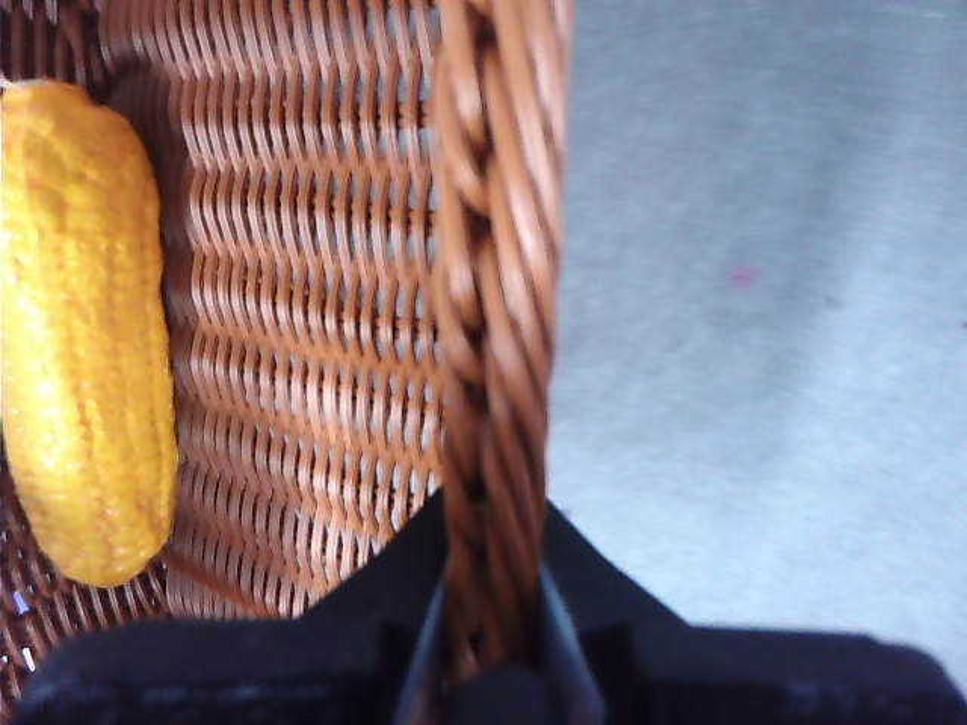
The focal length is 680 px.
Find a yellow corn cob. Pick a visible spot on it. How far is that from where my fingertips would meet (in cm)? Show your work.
Where the fingertips would meet: at (494, 491), depth ≈ 13.4 cm
Yellow corn cob: at (85, 376), depth ≈ 18.4 cm
Forward = object depth − fingertip depth = 18.4 − 13.4 = 5.0 cm
Right of the fingertips ≈ -11.0 cm
Down from the fingertips ≈ -2.1 cm
Total distance = √(forward² + right² + down²) = √(5.0² + (-11.0)² + (-2.1)²) = 12.3 cm
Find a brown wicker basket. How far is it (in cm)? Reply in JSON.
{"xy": [354, 287], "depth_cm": 17.4}
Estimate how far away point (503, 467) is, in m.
0.092
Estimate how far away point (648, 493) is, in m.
0.317
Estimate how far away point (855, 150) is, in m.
0.276
